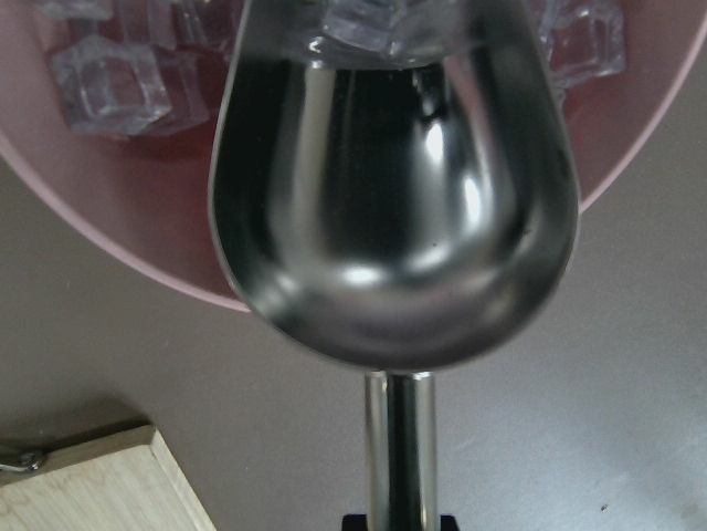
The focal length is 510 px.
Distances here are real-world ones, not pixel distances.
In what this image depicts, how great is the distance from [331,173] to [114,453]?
0.718 ft

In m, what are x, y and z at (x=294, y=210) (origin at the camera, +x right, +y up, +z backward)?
(-0.016, 0.014, -0.135)

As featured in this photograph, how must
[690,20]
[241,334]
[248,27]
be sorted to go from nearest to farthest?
[248,27] → [690,20] → [241,334]

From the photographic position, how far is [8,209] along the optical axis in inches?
8.79

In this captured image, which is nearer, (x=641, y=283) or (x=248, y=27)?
(x=248, y=27)

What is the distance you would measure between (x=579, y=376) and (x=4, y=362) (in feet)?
1.078

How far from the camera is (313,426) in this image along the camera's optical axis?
0.309 metres

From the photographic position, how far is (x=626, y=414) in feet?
1.154

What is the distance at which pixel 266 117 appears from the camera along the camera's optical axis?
135 millimetres

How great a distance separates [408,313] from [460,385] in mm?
205

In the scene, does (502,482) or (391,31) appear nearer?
(391,31)

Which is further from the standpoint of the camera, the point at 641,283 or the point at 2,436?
the point at 641,283

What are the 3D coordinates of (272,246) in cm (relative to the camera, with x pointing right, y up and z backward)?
(-2.1, 0.5, -13.2)

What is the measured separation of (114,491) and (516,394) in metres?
0.244

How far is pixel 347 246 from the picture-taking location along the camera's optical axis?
0.448 ft

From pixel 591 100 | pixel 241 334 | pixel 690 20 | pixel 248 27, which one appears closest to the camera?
pixel 248 27

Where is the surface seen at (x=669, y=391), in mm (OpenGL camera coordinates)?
(216, -87, -349)

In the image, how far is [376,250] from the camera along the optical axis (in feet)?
0.446

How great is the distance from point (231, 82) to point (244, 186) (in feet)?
0.085

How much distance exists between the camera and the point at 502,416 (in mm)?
332

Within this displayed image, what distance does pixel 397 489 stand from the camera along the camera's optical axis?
0.096 metres

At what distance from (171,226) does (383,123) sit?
73 millimetres

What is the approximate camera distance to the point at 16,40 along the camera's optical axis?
139 mm
